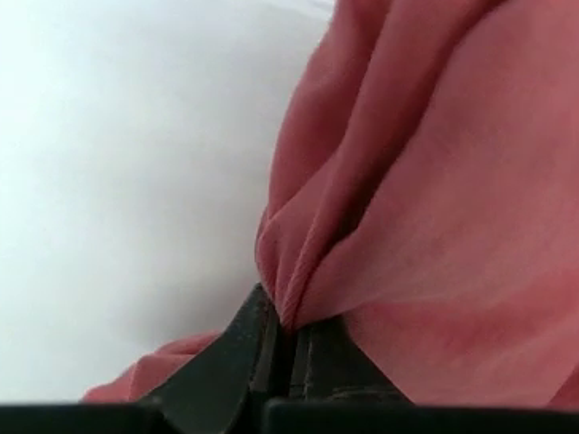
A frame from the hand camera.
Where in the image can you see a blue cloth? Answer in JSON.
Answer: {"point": null}
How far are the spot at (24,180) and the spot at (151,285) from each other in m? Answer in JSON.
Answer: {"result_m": 0.068}
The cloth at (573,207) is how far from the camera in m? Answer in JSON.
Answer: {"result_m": 0.162}
